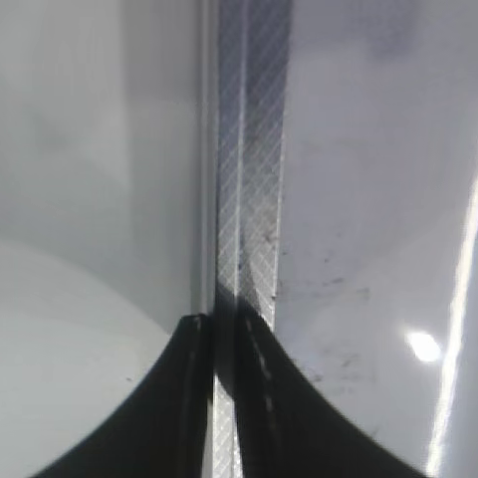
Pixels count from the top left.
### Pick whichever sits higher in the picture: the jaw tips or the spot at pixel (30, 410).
The jaw tips are higher in the picture.

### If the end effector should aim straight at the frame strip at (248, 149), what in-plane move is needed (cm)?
Shift it 0.5 centimetres right and 5.0 centimetres up.

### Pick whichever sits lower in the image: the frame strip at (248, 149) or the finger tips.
In the image, the finger tips appear lower than the frame strip at (248, 149).

